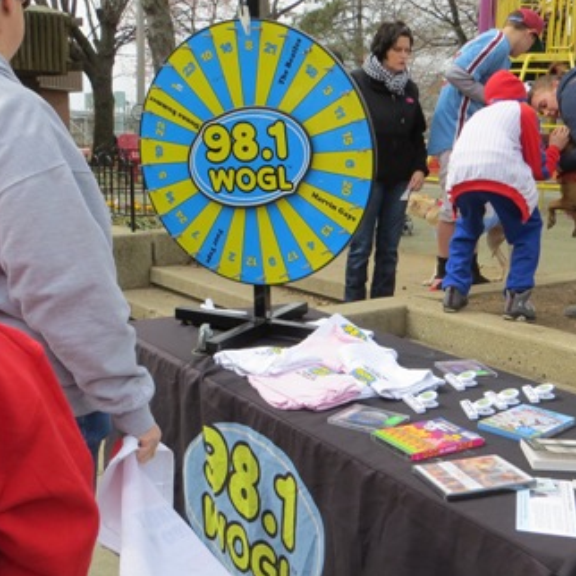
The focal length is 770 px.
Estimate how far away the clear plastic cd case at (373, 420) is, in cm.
197.6
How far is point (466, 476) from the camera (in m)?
1.617
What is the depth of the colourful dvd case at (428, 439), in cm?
181.5
